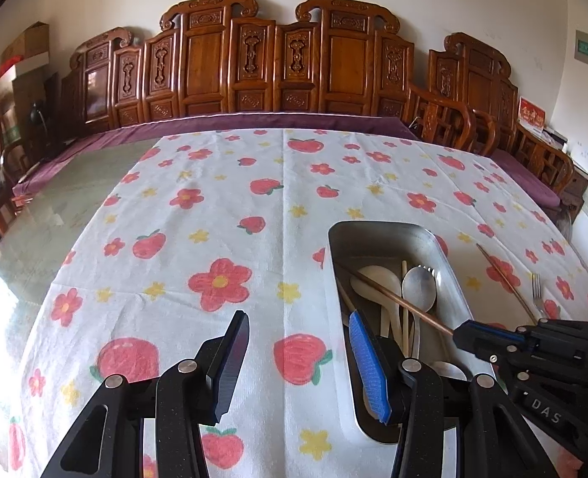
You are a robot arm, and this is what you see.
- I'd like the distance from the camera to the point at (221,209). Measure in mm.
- about 362 mm
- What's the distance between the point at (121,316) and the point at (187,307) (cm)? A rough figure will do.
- about 8 cm
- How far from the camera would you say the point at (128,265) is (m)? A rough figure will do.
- about 0.28 m
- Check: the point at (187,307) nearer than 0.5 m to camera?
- yes
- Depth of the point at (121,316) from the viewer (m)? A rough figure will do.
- about 0.22 m
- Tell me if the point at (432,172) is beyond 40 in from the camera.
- no
